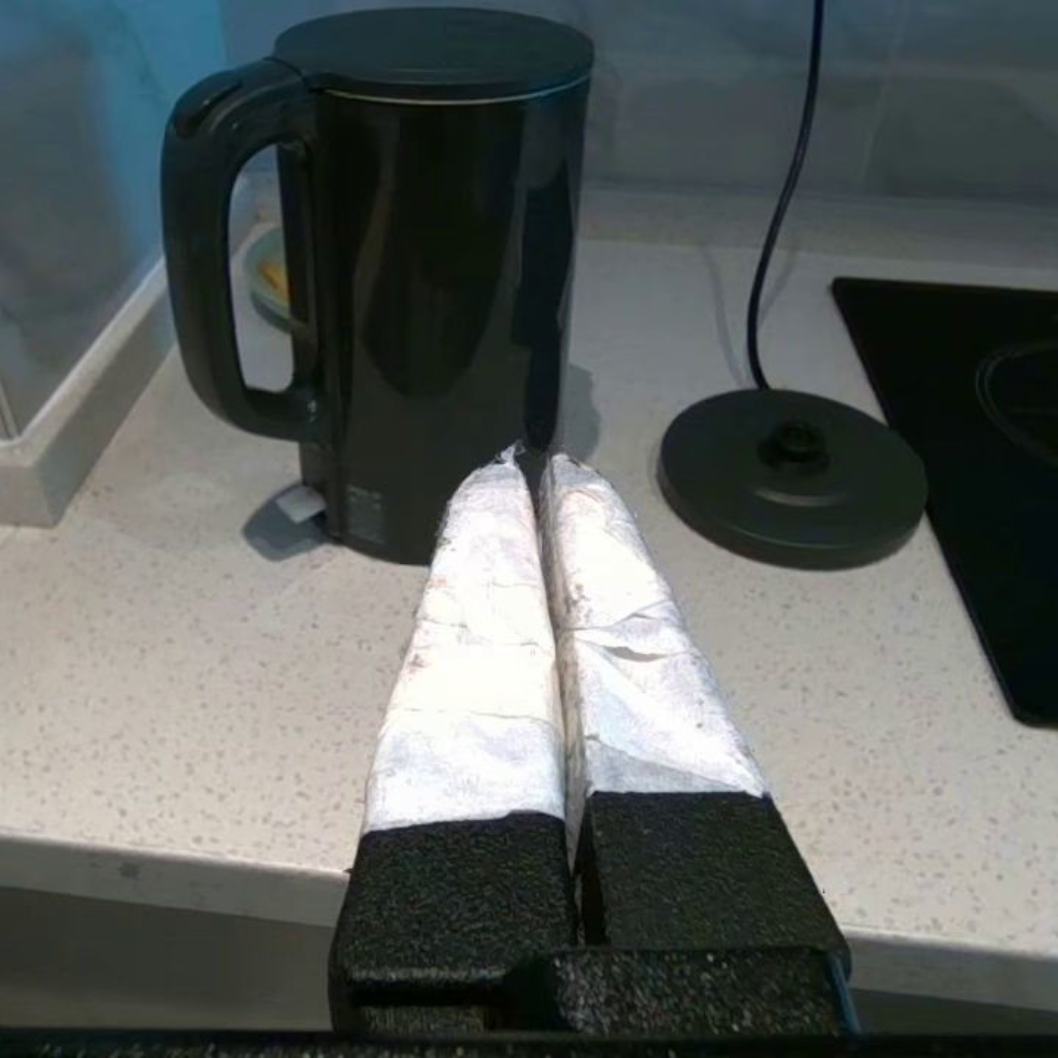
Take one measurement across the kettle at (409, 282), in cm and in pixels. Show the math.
Actual size ≈ 17.3 cm
Edges: (167, 260), (569, 297)
Size in pixels = √((569 − 167)² + (297 − 260)²) = 404 px
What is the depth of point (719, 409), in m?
0.55
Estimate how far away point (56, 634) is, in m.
0.44
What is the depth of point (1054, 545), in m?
0.48
